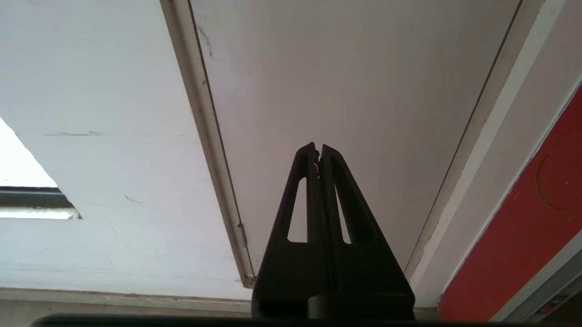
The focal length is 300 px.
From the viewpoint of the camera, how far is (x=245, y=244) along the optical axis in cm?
89.5

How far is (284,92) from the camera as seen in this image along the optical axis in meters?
0.557

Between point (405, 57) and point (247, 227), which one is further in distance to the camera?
point (247, 227)

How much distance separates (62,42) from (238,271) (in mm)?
745

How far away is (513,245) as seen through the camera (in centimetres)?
61.9

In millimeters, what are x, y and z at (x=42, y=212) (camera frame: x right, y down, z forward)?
(-707, 127, 836)

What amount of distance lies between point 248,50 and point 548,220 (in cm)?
61.0

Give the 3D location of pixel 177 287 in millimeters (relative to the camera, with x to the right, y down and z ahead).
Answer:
(-410, 431, 1061)

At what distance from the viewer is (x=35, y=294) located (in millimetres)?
1170

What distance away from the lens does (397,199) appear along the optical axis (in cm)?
72.9

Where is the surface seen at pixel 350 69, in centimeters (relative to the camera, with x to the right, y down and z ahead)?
(10.2, -17.2, 51.8)

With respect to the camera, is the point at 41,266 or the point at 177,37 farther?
the point at 41,266

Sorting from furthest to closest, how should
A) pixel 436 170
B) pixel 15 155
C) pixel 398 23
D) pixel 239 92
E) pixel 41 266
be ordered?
pixel 41 266 → pixel 15 155 → pixel 436 170 → pixel 239 92 → pixel 398 23

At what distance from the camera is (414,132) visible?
23.47 inches

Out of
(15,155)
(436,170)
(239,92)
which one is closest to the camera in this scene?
(239,92)

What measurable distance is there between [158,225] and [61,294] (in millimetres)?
722

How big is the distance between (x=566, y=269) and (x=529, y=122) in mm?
258

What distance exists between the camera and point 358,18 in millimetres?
463

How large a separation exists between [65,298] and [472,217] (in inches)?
57.48

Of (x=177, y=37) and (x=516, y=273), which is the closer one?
(x=177, y=37)

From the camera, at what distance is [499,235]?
2.167 ft

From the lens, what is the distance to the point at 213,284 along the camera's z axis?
1023 millimetres

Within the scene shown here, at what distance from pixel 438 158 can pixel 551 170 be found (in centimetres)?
18.7
